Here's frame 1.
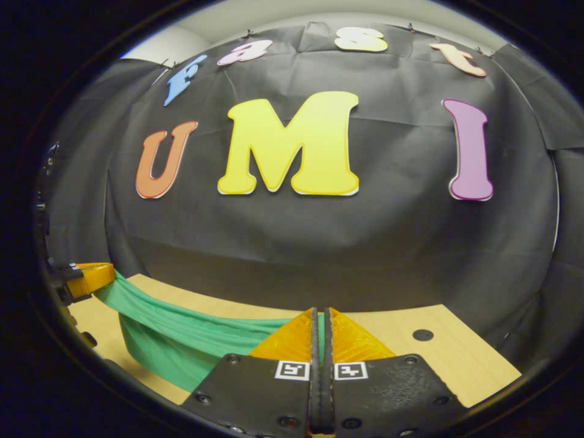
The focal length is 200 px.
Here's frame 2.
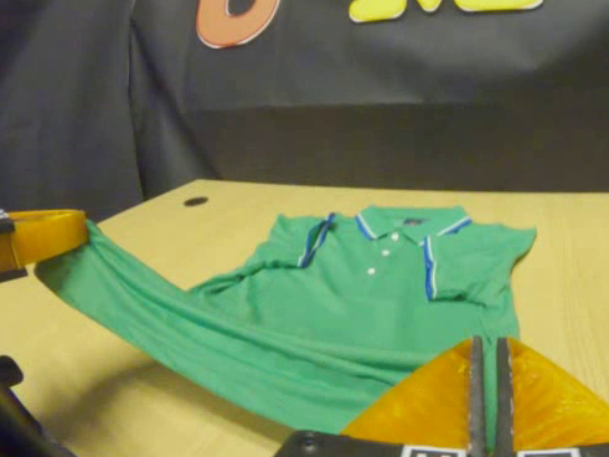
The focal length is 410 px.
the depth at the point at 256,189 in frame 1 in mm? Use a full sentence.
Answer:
The distance from the camera to the point at 256,189 in frame 1 comes out to 445 mm.
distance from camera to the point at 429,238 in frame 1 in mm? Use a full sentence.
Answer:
The camera depth at the point at 429,238 in frame 1 is 356 mm.
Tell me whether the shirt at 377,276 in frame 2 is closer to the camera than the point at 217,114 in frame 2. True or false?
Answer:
True
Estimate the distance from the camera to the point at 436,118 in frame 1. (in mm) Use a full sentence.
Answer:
The estimated depth of the point at 436,118 in frame 1 from the camera is 315 mm.
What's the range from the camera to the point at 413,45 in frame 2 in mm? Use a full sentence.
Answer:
The photo places the point at 413,45 in frame 2 at a depth of 577 mm.
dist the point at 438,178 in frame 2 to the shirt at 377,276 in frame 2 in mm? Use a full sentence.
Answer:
A string stretched from the point at 438,178 in frame 2 to the shirt at 377,276 in frame 2 would measure 324 mm.
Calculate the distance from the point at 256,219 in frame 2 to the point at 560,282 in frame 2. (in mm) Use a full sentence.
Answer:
The straight-line distance between the point at 256,219 in frame 2 and the point at 560,282 in frame 2 is 501 mm.
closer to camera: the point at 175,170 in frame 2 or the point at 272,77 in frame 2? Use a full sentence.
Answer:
Of the point at 175,170 in frame 2 and the point at 272,77 in frame 2, the camera is closer to the point at 272,77 in frame 2.
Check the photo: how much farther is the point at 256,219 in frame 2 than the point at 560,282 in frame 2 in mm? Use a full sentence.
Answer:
Along the optical axis, the point at 256,219 in frame 2 is offset behind the point at 560,282 in frame 2 by 344 mm.
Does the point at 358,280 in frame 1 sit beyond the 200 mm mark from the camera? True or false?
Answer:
True
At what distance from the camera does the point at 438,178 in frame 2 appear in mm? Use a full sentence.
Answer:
Judging by eye, the point at 438,178 in frame 2 is 684 mm from the camera.
